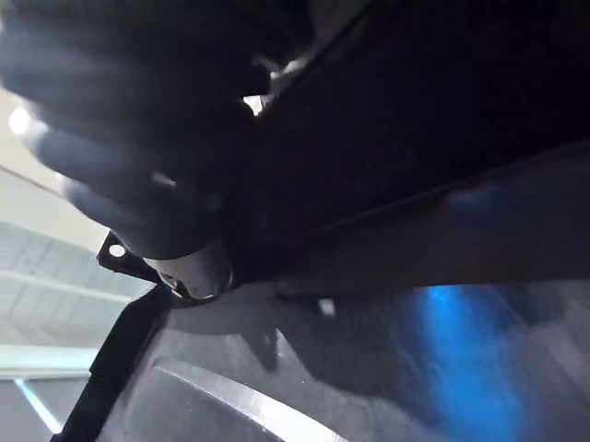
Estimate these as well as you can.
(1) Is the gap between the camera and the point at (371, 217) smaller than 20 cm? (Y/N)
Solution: Y
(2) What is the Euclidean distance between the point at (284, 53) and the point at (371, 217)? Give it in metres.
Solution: Around 0.049 m
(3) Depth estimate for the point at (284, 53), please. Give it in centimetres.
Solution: Around 6.4 cm
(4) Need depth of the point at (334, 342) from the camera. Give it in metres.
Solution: Around 0.076 m
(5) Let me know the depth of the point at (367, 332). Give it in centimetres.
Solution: Around 7.1 cm
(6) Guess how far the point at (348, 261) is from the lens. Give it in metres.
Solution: Around 0.084 m
